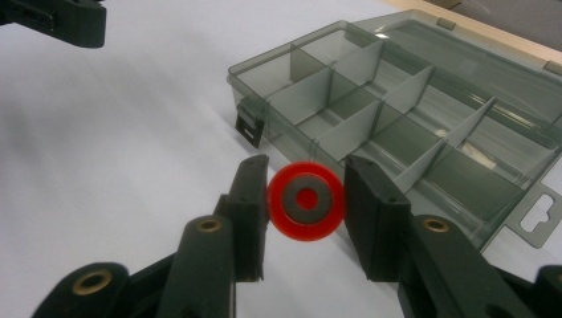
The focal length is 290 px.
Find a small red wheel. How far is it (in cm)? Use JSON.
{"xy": [305, 190], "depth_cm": 9.1}
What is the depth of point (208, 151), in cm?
22.4
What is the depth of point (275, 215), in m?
0.089
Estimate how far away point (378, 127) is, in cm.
21.4
